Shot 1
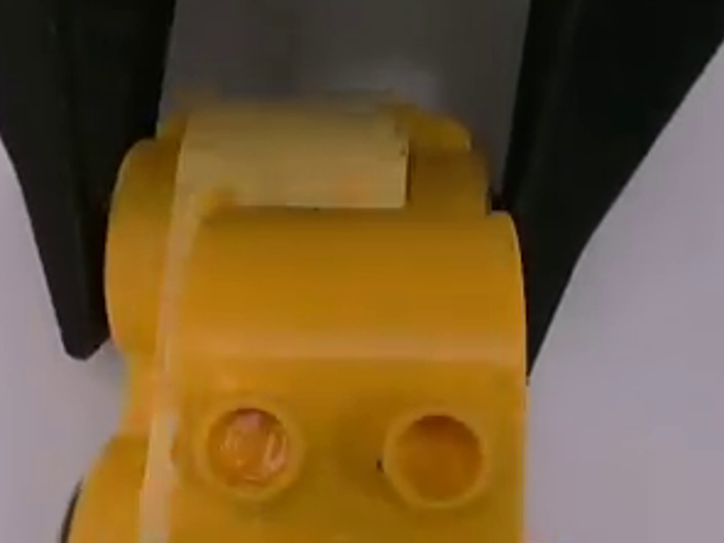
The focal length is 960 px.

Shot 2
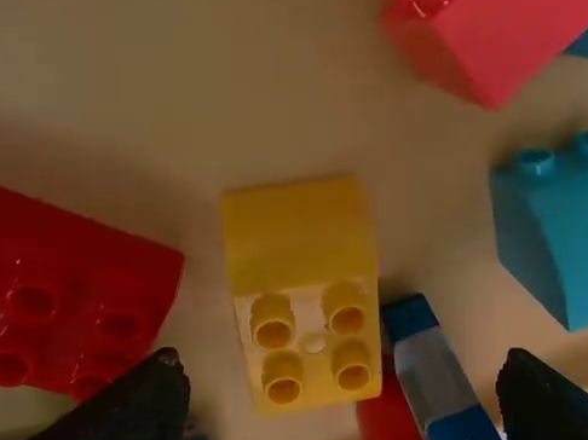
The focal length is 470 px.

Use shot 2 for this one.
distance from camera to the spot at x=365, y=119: 108 mm
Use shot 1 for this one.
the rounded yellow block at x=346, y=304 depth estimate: 86 mm
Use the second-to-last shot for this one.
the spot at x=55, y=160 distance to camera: 128 mm
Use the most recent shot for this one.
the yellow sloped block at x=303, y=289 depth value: 99 mm
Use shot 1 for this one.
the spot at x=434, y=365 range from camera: 84 mm
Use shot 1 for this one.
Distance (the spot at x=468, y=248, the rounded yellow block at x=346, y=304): 13 mm
